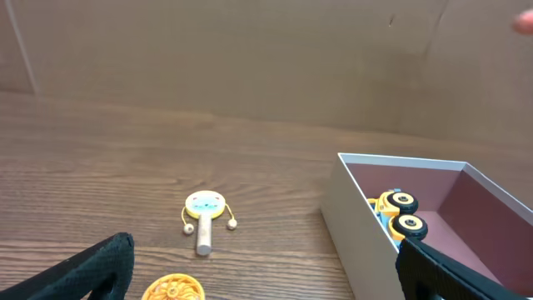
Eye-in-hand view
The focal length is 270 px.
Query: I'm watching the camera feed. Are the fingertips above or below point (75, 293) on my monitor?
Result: above
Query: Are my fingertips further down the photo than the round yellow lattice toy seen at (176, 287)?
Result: no
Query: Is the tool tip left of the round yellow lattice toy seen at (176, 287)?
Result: no
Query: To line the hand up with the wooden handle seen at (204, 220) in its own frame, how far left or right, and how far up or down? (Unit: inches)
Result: 2.9 in left, 5.4 in down
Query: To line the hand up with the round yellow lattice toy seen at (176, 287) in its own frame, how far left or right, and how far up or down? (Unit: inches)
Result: 3.0 in left, 5.2 in down
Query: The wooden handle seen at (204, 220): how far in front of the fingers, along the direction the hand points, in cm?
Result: approx. 17.4 cm
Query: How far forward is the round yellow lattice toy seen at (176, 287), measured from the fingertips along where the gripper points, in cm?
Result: approx. 8.3 cm
